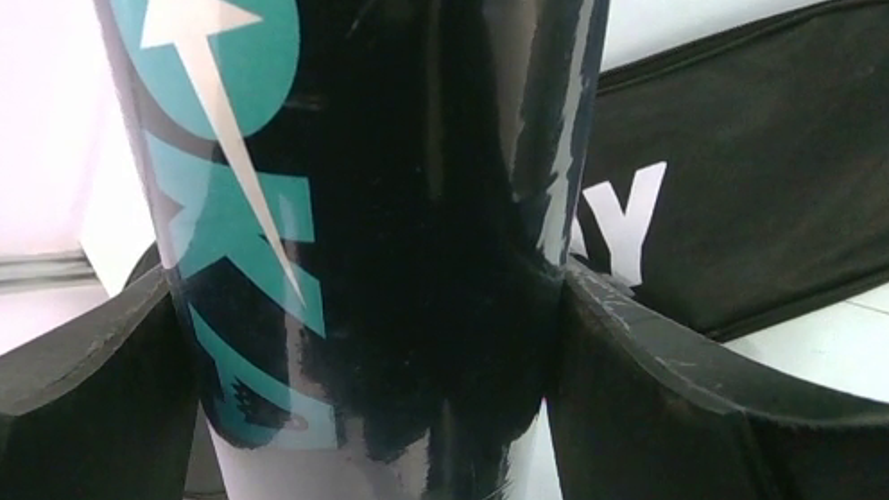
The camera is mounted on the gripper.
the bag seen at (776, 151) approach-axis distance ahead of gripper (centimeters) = 9.4
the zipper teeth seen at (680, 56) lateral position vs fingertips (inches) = right: 5.0
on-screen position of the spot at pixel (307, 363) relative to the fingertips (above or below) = below
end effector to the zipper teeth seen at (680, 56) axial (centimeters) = 14.6
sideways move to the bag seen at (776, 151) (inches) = right: 6.0
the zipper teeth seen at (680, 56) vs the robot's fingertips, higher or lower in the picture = higher
